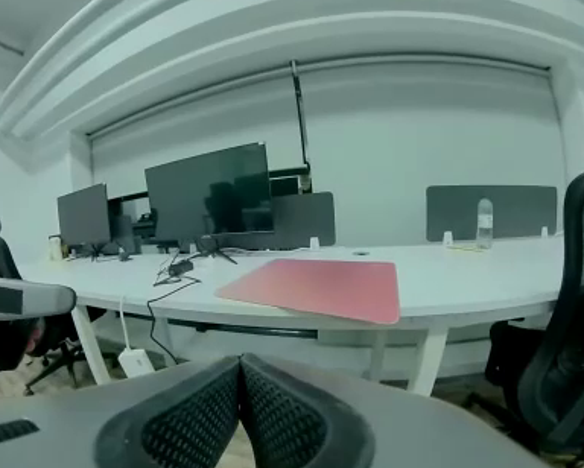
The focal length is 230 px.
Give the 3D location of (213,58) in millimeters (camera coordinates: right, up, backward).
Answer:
(-395, 1001, -1063)

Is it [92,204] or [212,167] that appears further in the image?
[92,204]

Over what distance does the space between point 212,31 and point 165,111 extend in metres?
0.651

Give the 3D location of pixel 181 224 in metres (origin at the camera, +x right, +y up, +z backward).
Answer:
(-0.502, 0.048, -0.970)

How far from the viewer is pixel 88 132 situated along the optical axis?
139.8cm

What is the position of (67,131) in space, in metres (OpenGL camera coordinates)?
(-1.790, 0.887, -1.241)

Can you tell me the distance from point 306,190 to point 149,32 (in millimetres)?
1324

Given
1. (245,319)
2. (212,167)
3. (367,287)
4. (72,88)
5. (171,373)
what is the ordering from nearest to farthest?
(171,373), (245,319), (367,287), (212,167), (72,88)

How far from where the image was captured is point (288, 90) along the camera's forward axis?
1252 mm

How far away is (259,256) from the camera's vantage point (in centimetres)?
101.1

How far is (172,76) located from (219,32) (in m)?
0.383

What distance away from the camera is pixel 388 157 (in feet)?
4.024

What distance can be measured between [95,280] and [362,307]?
95.3 centimetres

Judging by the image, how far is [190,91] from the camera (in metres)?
1.281

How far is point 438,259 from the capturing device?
77.7cm

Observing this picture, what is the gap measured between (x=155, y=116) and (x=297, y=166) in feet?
3.601

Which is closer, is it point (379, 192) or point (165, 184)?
point (165, 184)

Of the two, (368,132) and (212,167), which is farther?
(368,132)

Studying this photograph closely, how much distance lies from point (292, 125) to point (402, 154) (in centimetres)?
62.7

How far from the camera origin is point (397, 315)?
0.431 m

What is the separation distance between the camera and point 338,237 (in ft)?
4.307

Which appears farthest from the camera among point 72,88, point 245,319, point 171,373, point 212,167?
point 72,88

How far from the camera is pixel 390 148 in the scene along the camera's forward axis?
122.0cm
